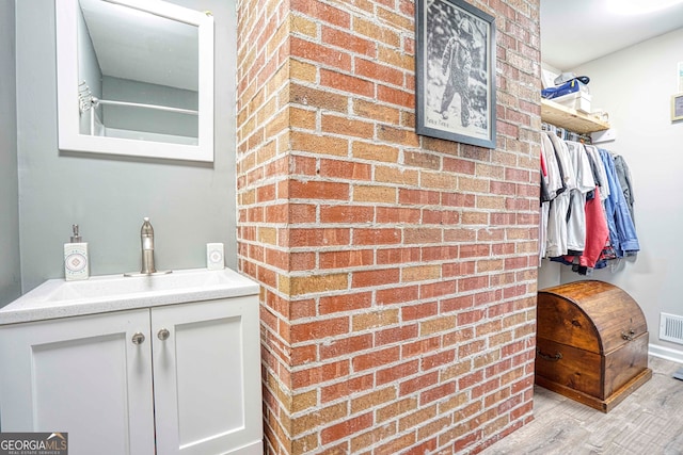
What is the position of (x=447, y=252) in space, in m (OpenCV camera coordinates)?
(0.45, 0.10, 1.31)

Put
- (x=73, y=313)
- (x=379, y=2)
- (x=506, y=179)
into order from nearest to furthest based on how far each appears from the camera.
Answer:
(x=73, y=313) → (x=379, y=2) → (x=506, y=179)

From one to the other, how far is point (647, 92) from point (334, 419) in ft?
11.5

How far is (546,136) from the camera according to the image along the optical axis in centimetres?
204

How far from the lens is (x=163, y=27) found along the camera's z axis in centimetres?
146

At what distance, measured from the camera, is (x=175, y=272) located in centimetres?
148

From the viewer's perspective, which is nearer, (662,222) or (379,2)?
(379,2)

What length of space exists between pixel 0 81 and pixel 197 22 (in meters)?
0.82

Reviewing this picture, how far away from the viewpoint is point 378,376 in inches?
44.7

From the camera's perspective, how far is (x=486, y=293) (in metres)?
1.46

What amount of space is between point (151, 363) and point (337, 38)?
1.23m

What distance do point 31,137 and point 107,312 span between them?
2.85 ft

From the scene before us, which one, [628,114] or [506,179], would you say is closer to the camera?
[506,179]

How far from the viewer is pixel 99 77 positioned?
1361 millimetres

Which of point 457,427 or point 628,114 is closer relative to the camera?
point 457,427

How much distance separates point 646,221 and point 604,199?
26.4 inches

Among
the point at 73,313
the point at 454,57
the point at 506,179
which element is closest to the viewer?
the point at 73,313

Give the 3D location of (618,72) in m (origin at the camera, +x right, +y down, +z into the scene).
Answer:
(2.48, -1.38, 2.75)

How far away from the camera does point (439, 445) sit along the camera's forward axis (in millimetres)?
1317

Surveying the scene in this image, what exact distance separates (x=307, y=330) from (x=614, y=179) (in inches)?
110

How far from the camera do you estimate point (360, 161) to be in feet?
3.50

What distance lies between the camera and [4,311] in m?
0.83

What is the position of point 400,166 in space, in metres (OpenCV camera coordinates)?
(0.22, -0.23, 1.16)
